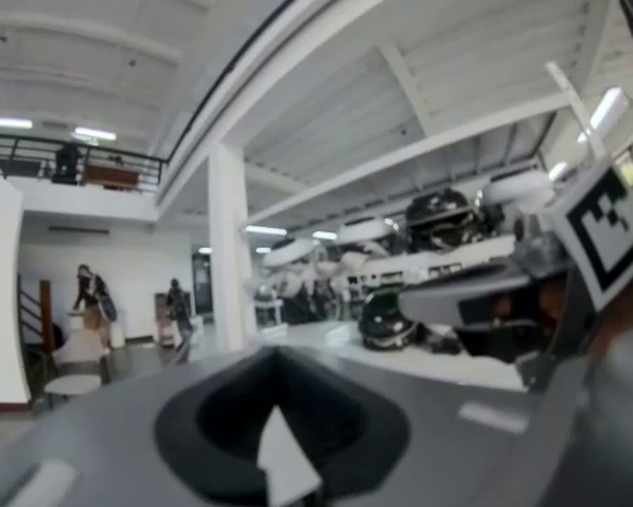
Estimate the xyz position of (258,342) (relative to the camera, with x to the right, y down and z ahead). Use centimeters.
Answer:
(-37.0, 60.2, 131.3)

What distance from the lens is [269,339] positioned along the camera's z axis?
132.0 cm

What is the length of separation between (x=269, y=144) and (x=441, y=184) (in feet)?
5.705

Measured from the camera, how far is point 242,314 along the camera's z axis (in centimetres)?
146.5

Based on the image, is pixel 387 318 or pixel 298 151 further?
pixel 298 151

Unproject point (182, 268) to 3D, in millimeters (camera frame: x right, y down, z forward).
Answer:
(-2976, 365, 4098)

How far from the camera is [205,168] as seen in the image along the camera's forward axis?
1.862 meters

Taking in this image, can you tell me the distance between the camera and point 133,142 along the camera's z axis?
13.551ft

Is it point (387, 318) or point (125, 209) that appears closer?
point (387, 318)

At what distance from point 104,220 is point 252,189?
8.846 ft

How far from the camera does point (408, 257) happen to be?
0.780m

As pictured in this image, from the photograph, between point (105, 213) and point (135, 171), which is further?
point (135, 171)

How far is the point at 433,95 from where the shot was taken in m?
1.618

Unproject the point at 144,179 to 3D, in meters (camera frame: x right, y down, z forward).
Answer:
(-3.171, -1.397, 2.977)

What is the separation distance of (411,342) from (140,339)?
15.156 feet

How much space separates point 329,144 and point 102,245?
4.274 m

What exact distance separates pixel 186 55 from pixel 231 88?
3.584 meters

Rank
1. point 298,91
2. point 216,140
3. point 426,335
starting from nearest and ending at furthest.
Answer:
point 426,335 < point 298,91 < point 216,140

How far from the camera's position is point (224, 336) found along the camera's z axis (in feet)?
4.585

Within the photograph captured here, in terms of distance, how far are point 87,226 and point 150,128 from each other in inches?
147.09

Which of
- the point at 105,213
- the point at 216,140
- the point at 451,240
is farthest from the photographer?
the point at 105,213

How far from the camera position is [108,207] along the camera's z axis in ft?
7.248

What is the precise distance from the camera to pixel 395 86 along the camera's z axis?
154.2 cm
